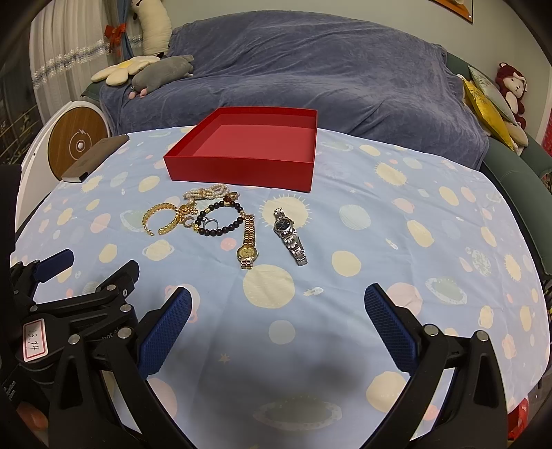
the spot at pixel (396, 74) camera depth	866 millimetres.
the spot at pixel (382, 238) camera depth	250 millimetres.
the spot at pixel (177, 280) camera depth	210 millimetres.
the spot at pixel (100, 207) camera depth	293 millimetres.
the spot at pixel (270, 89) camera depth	781 millimetres.
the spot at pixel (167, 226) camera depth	255 millimetres.
